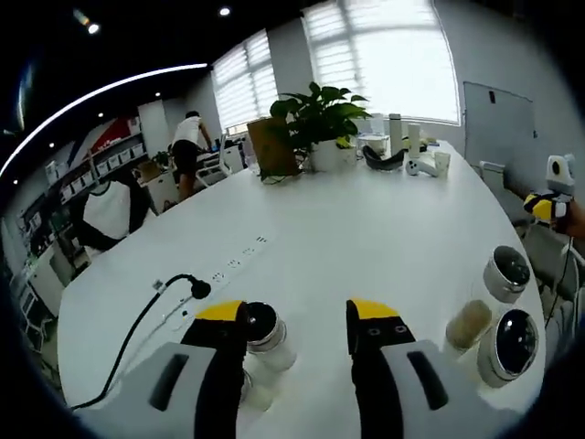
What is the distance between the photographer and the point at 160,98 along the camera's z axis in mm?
3144

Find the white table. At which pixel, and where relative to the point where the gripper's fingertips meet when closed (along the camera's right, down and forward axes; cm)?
[366,229], offset (14.2, -2.6, 25.6)

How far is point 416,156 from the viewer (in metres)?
0.80

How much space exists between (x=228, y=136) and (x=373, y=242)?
375.7 centimetres

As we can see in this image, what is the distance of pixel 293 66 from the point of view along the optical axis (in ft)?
6.62

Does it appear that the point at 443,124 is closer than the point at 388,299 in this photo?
No

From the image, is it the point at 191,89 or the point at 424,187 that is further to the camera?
the point at 191,89

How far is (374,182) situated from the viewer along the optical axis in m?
0.59

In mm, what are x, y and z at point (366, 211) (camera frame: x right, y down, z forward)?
(161, -13, 439)

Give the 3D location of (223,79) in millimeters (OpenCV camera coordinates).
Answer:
(-1475, -2710, 2847)

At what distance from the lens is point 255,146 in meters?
0.78

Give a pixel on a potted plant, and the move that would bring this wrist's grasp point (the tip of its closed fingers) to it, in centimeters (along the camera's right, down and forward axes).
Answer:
(315,114), offset (6.6, -43.0, 51.6)

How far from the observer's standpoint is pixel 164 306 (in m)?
0.26

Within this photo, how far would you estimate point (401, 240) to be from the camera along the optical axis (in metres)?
0.33

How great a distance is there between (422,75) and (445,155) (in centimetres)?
166.4

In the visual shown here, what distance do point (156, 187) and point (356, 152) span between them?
2.41m

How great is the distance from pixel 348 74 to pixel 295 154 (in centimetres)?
185.5

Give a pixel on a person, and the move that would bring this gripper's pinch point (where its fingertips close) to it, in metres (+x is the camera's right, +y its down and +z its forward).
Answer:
[187,146], offset (-1.315, -0.889, 1.782)

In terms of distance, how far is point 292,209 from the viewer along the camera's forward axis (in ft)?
1.67

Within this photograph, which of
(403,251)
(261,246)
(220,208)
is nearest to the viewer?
(403,251)

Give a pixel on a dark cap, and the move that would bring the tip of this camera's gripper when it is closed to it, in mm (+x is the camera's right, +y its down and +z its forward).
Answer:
[262, 331], offset (-26, 41, 8)

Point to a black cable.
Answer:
(137, 320)
